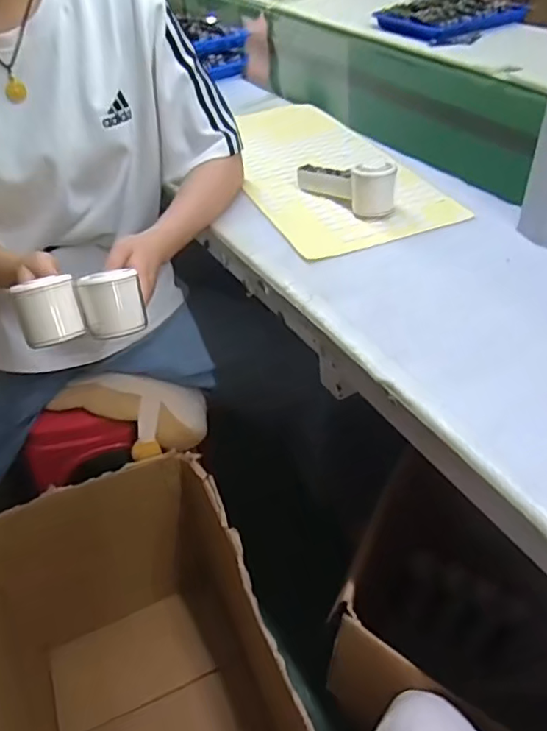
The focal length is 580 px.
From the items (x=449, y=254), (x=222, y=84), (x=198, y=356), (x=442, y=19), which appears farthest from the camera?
(x=442, y=19)

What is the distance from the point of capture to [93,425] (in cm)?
98.2

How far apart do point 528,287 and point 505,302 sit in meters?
0.035

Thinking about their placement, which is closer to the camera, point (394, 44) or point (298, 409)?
point (298, 409)

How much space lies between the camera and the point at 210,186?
0.786 m

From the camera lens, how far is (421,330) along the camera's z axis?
0.591m

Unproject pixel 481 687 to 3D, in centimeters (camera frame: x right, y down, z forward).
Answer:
(38.0, 58.8, 105.2)

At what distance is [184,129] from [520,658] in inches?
40.95

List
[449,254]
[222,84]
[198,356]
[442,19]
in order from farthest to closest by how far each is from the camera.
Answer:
[442,19] > [222,84] > [198,356] > [449,254]

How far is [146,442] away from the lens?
94.5 cm

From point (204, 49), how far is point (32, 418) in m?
0.876

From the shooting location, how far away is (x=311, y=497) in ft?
3.674

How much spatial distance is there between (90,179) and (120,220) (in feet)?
0.245

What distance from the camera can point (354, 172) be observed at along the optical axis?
2.418 feet

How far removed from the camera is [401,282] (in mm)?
656

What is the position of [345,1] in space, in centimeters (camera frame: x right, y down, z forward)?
(23.8, -120.6, 191.5)

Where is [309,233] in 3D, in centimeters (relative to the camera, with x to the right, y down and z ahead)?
(4.7, -16.9, 74.0)

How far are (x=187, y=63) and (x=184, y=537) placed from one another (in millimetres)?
789

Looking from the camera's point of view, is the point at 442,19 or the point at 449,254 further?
the point at 442,19

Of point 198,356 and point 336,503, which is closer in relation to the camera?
point 198,356

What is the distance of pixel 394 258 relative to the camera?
2.282 ft

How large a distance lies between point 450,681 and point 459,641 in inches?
2.89

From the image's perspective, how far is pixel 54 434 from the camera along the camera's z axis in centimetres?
97.2
